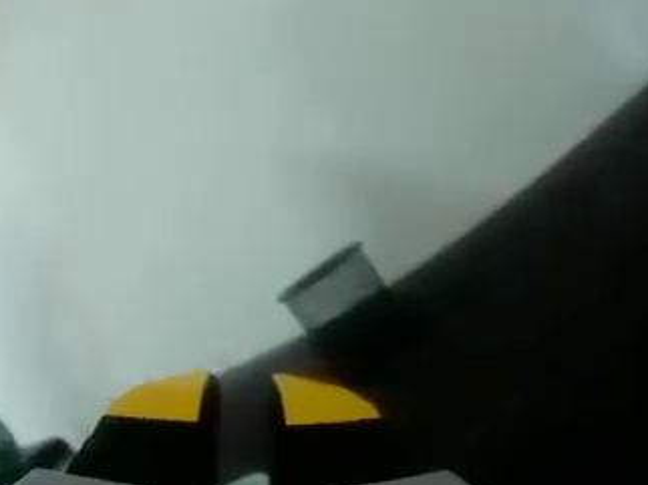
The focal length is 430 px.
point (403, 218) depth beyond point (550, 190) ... 0.176 m
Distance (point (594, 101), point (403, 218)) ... 0.323 m
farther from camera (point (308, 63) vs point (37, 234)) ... point (37, 234)
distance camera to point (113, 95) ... 0.729 m
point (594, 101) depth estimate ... 0.464 m
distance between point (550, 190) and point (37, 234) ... 1.154 m
